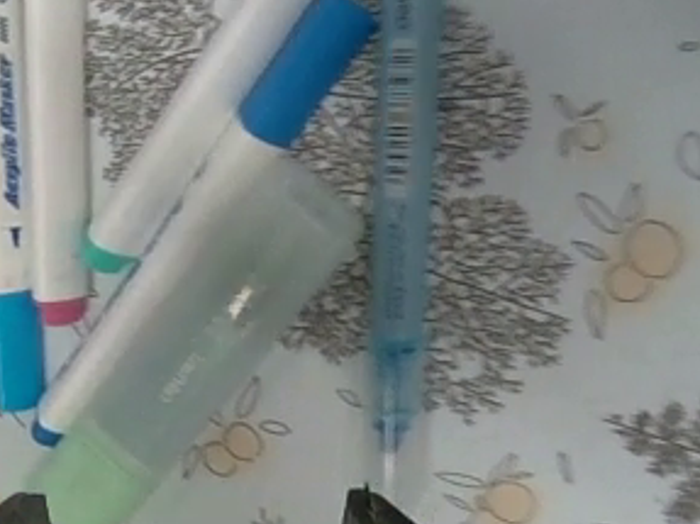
**How far is point (286,486) located from point (642,420) (cm)? Format: JSON**
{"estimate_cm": 7.8}

**Work out how far point (642,420) is from the camera's viewpoint. Measure in cm. Format: JSON**
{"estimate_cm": 19.8}

**Depth reading at point (289,383) (cm)? Format: JSON**
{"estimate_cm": 21.4}

**Less than 30 centimetres between the lens and point (296,398)? Format: JSON**
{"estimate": true}

**For this image, determine the depth of point (237,132). Measure in cm. Format: JSON**
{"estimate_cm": 19.7}

